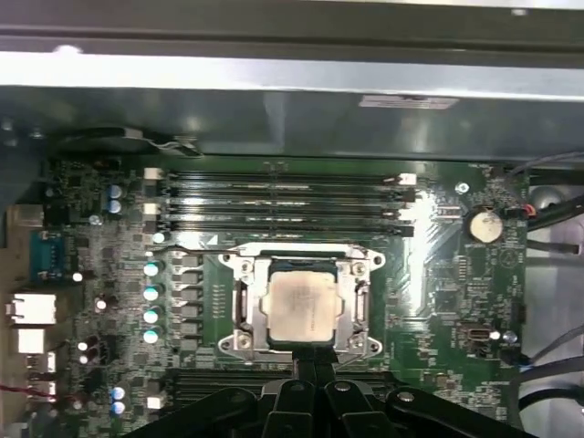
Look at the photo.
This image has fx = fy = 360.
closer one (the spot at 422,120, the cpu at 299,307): The spot at 422,120
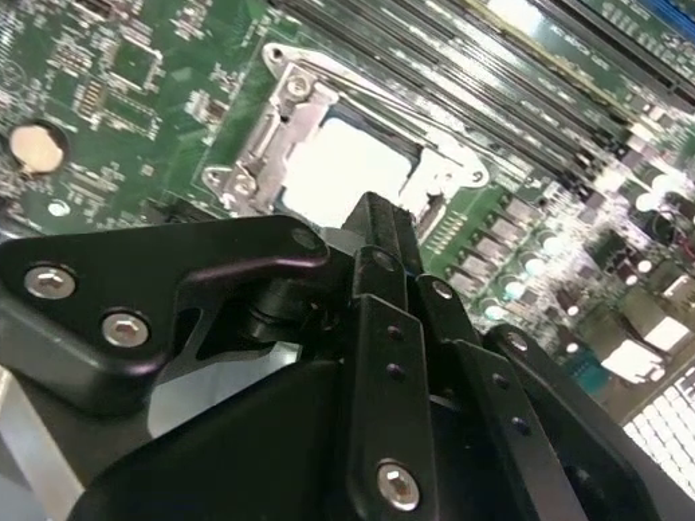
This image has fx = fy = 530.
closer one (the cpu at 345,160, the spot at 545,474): The spot at 545,474
